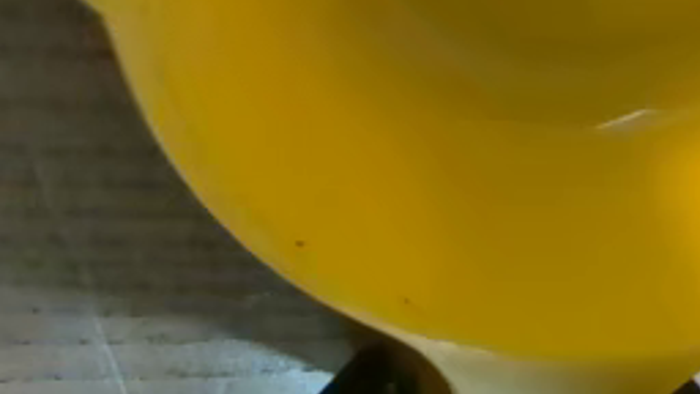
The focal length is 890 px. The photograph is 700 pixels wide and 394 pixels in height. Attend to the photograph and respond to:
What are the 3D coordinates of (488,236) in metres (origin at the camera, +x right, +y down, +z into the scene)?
(0.011, 0.003, 0.072)

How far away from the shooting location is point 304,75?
7.0 cm

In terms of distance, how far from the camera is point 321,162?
6.8 centimetres

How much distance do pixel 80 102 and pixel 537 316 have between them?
4.6 cm

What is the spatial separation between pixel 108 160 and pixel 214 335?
0.023 m

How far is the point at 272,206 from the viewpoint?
63 mm

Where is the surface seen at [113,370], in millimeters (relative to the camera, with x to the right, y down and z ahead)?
(-24, 18, 104)

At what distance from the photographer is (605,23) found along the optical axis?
0.254 feet

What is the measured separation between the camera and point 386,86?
0.246ft

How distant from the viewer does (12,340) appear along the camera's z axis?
0.101 m

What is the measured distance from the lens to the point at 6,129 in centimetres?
8.8

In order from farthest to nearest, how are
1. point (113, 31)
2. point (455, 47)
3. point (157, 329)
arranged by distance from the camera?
point (157, 329)
point (455, 47)
point (113, 31)

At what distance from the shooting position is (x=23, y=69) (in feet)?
0.278

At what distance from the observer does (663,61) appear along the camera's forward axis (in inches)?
3.05

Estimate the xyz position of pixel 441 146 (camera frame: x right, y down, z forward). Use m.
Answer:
(0.008, -0.004, 0.075)

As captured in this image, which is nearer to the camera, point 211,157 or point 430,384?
point 211,157

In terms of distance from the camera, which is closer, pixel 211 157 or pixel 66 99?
pixel 211 157

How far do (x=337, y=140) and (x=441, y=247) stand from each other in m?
0.012

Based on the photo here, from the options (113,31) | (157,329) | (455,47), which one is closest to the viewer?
(113,31)

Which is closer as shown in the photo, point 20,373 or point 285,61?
point 285,61

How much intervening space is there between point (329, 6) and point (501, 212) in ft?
0.072

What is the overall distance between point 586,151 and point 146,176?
4.2 centimetres

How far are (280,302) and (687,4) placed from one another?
52 millimetres
